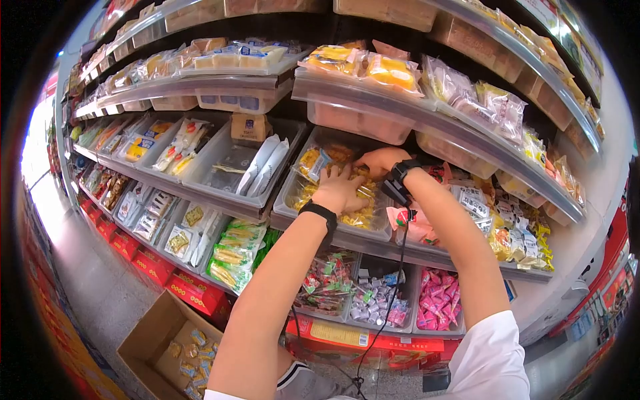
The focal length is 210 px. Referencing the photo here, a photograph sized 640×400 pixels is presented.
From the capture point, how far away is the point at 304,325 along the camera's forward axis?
608mm

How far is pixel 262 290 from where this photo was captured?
0.205 m

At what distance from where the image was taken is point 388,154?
1.312 ft

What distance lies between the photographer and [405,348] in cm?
60.6

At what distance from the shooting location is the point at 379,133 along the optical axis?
0.370 m

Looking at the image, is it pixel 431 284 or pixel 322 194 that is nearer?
pixel 322 194

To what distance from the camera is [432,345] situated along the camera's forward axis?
2.000 feet

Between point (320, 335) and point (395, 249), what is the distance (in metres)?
0.428

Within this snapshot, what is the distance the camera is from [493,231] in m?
0.385

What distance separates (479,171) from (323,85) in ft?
1.217

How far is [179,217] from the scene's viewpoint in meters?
0.695

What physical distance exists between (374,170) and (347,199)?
111 millimetres

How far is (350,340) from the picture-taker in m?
0.587

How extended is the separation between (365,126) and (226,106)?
0.991ft

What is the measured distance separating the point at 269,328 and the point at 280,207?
25.5cm

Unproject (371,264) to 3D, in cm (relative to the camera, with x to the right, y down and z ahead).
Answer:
(15.3, 22.5, 77.9)

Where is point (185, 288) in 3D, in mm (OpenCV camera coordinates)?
(-656, 360, 689)

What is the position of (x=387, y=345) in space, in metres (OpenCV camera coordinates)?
(0.208, 0.517, 0.624)

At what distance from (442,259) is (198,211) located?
2.865ft
